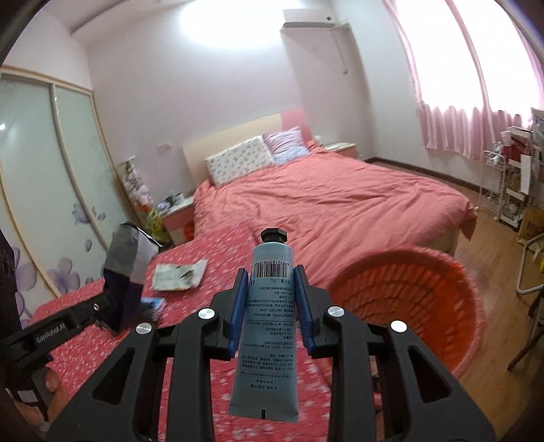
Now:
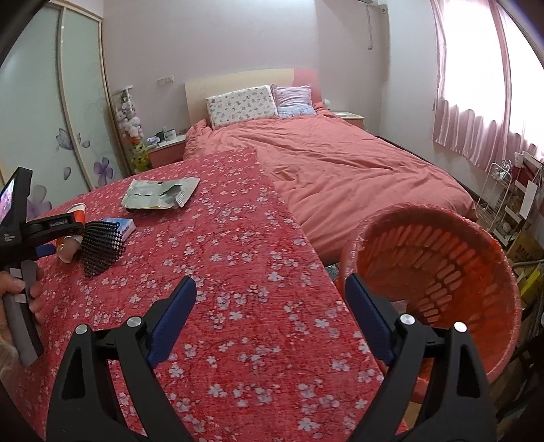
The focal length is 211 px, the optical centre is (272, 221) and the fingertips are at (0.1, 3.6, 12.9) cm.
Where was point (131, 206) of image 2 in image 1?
[160, 288]
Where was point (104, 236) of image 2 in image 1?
[145, 312]
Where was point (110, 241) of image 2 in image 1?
[150, 316]
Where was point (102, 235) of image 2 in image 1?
[143, 311]
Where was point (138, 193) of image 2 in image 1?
[163, 278]
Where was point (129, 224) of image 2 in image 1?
[161, 302]
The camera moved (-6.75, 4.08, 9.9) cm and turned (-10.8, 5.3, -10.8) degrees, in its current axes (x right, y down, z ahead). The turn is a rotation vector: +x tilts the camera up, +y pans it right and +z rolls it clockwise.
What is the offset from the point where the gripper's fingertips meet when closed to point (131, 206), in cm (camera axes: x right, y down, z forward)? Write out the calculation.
Same point in image 1: (160, 288)
Lens distortion: too large to triangulate
Estimated depth: about 25.5 cm
Right of the camera: about -20.5 cm
Down from the camera: about -2.2 cm
From the fingertips = (right, down, depth) - fingertips = (-20.5, -2.2, 25.5) - (0.1, 3.6, 12.9) = (-20.6, -5.8, 12.6) cm
Between the fingers? no
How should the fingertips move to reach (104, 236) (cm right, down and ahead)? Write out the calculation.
Same point in image 1: (145, 312)
Lens distortion: too large to triangulate
Estimated depth: about 20.6 cm
Right of the camera: about -21.6 cm
Down from the camera: about 2.0 cm
From the fingertips = (right, down, depth) - fingertips = (-21.6, 2.0, 20.6) - (0.1, 3.6, 12.9) = (-21.7, -1.6, 7.7) cm
Between the fingers? no
